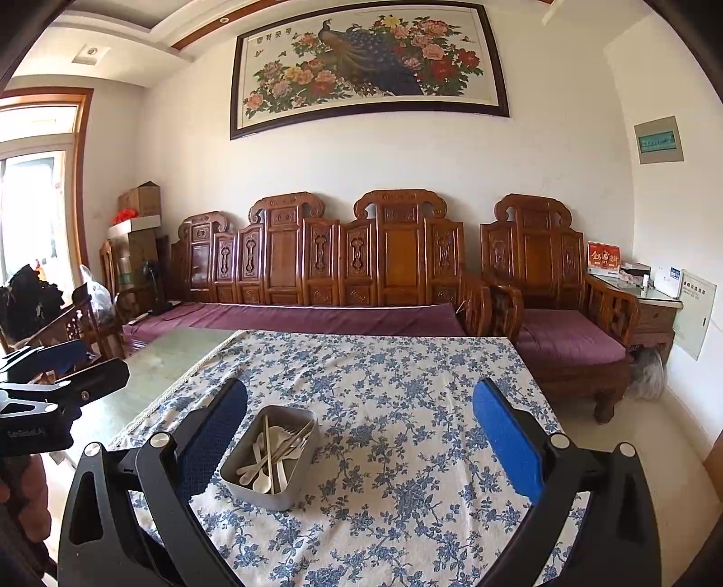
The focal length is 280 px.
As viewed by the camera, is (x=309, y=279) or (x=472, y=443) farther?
(x=309, y=279)

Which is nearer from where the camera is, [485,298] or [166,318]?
[485,298]

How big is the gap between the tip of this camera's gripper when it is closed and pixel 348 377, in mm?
600

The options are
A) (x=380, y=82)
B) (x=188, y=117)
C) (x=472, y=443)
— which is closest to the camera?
(x=472, y=443)

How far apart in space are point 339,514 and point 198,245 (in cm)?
200.3

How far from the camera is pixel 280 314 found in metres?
1.485

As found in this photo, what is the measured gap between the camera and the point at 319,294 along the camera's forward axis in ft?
5.308

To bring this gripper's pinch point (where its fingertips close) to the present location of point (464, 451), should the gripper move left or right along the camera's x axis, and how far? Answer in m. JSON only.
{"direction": "right", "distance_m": 0.193}

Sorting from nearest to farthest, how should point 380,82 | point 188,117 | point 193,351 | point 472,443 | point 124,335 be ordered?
1. point 472,443
2. point 193,351
3. point 380,82
4. point 124,335
5. point 188,117

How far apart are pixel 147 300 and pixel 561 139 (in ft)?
9.802

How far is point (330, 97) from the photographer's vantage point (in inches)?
53.20

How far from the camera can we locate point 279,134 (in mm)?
1495

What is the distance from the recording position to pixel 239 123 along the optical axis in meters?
1.490

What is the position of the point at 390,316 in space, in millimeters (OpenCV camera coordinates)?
(151, 58, 1354)

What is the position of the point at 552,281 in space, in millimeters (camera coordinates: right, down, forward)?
(1113, -138, 1327)

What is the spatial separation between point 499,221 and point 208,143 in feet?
6.726

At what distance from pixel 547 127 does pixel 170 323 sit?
261.3 cm

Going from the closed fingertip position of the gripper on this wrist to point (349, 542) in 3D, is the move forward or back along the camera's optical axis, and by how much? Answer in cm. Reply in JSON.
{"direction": "forward", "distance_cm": 15.6}

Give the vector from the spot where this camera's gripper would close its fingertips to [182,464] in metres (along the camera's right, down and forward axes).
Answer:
(-0.054, 0.011, -0.069)

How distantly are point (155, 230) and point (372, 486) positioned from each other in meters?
2.422

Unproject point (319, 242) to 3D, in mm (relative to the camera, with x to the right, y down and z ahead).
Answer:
(-237, -364, 1593)

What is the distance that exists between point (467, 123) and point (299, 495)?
5.869 feet

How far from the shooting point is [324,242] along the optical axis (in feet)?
5.206

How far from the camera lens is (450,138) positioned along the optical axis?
132.8 centimetres

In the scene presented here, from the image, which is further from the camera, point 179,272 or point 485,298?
point 179,272

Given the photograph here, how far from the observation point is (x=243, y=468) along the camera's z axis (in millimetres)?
399

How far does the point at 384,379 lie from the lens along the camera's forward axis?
69.2cm
